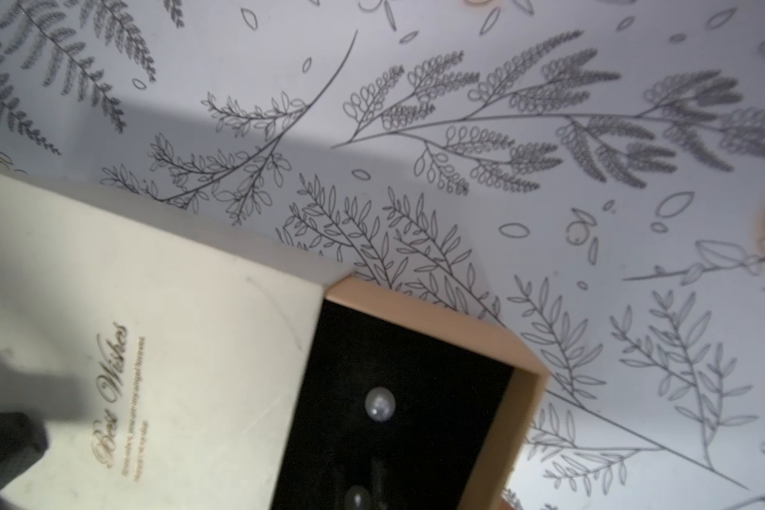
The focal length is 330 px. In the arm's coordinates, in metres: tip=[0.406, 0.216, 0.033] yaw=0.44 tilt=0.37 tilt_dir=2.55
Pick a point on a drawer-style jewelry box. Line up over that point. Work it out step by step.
Drawer-style jewelry box: pixel (145, 322)
Going straight down, the gripper lands at: (355, 479)
Error right in the picture ≈ -0.049 m
Error up in the picture ≈ 0.045 m
Picture right, in the arm's axes = (cos(yaw), sin(yaw)) = (cos(0.44), sin(0.44)) = (0.905, 0.426)
Picture up, in the arm's axes = (-sin(yaw), cos(yaw)) = (-0.426, 0.905)
Move = error right × picture right + error up × picture up = -0.049 × (0.905, 0.426) + 0.045 × (-0.426, 0.905) = (-0.064, 0.020) m
Goal = tip + move = (0.406, 0.216) + (-0.064, 0.020) = (0.342, 0.236) m
Distance to move = √((-0.064)² + 0.020²) = 0.067 m
Lined up before the move (within 0.02 m)? 0.067 ≥ 0.02, so no
